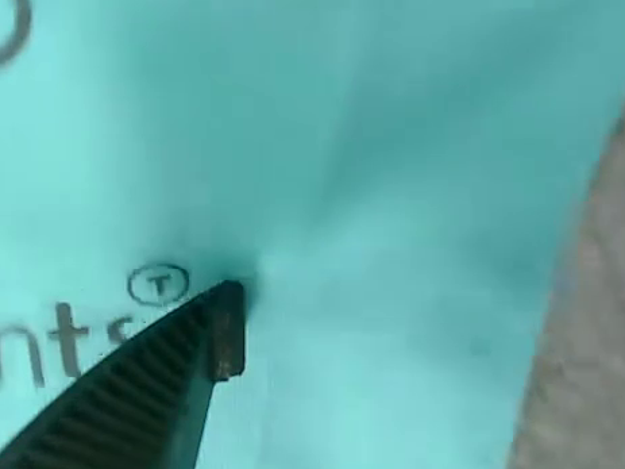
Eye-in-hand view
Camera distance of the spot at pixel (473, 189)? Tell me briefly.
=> Looks like 4.8 in.
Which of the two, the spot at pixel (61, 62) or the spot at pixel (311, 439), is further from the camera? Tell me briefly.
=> It would be the spot at pixel (311, 439).
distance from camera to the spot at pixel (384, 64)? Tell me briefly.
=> It's 4.3 in away.
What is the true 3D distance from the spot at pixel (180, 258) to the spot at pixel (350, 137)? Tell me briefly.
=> 1.8 in
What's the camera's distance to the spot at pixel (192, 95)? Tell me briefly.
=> About 4.4 in.
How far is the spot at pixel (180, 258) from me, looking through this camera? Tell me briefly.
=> Maybe 5.1 in.
